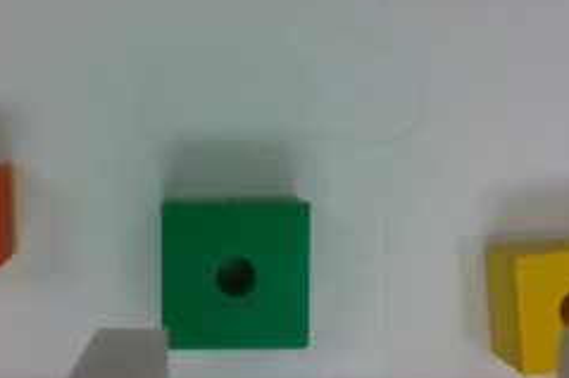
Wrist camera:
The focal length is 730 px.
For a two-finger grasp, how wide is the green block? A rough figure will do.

Approximately 54 mm.

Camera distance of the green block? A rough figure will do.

Approximately 271 mm.

